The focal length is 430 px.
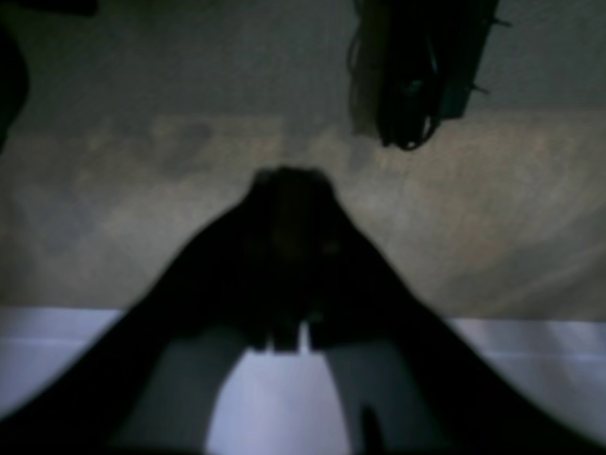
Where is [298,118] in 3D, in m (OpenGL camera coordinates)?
(-0.008, 0.162, -0.640)

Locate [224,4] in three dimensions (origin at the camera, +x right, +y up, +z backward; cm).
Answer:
(-9.5, 27.2, -52.0)

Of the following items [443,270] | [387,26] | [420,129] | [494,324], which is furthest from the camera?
[494,324]

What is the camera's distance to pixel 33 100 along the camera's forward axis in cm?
60.9

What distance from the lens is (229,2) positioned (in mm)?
520

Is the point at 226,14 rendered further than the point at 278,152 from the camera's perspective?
No

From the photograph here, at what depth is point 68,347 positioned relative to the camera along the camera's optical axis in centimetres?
93.0

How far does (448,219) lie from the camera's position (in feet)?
2.586

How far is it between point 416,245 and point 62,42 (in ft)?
2.163

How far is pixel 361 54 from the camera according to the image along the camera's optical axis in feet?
1.876

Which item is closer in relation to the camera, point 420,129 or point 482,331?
point 420,129

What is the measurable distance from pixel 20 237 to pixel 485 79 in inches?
33.84

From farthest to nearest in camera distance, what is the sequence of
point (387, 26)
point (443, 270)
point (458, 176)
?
point (443, 270)
point (458, 176)
point (387, 26)

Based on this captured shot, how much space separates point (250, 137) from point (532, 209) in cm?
50.2

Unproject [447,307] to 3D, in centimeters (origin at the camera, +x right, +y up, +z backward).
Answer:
(31.5, -17.5, -97.0)

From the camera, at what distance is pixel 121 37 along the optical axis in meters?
0.545

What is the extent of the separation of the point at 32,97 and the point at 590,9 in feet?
2.446

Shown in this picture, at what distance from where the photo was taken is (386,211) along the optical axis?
0.772 metres

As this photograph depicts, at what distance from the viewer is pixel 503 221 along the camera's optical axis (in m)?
0.788

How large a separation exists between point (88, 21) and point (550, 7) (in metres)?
0.568

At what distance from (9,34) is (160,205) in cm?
33.0

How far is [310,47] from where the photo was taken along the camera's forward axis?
0.563 meters

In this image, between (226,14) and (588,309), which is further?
(588,309)
